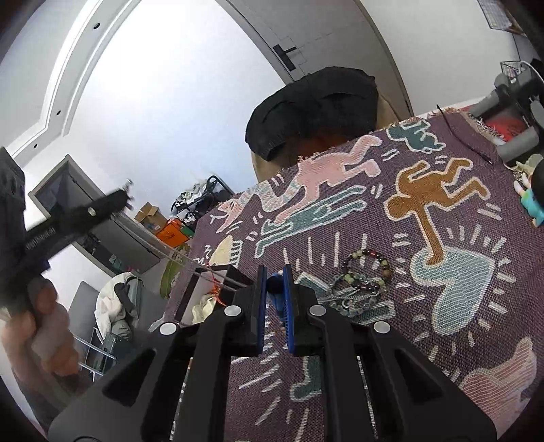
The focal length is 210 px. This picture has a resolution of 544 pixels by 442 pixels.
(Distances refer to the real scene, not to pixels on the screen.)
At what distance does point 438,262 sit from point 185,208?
2.169 m

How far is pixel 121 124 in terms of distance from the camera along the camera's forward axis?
1.594m

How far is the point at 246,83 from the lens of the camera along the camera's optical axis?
1387mm

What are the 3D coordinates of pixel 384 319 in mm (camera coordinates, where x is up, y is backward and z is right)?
(-114, -191, 125)

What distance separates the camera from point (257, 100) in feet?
4.892

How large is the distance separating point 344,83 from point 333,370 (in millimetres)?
691

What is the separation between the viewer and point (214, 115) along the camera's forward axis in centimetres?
158.6

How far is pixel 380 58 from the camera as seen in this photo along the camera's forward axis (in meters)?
1.100

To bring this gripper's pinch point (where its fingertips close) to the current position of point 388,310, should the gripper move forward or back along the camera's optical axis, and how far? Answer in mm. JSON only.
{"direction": "forward", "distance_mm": 66}

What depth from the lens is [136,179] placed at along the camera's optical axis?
2.080 m

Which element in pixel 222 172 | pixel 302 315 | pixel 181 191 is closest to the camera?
pixel 302 315

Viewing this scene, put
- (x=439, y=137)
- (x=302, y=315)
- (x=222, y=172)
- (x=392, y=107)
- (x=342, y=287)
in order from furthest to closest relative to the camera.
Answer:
(x=222, y=172) > (x=392, y=107) > (x=439, y=137) > (x=342, y=287) > (x=302, y=315)

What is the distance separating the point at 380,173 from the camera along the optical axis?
13.58 inches

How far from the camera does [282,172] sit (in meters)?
0.514

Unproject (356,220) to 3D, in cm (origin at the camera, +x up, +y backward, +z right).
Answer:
(-0.4, -31.3, 13.2)

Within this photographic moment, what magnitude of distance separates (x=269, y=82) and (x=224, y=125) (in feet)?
1.773

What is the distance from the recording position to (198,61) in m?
1.246

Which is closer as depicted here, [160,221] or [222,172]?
[222,172]

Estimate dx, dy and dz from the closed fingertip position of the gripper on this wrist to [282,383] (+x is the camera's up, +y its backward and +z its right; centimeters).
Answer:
(-16.9, -7.0, 1.1)

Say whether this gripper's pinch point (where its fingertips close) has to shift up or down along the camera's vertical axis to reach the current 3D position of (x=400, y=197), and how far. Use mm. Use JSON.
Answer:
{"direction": "up", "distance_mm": 69}

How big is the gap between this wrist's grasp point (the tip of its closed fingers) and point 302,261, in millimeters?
202

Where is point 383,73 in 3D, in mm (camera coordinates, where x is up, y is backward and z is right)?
(1137, -1184, 870)

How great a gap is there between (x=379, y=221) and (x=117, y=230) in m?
3.144

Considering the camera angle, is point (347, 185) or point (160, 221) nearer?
point (347, 185)

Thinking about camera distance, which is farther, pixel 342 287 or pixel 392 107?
pixel 392 107

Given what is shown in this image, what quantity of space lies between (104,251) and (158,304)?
7.360ft

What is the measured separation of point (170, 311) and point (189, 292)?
13.7cm
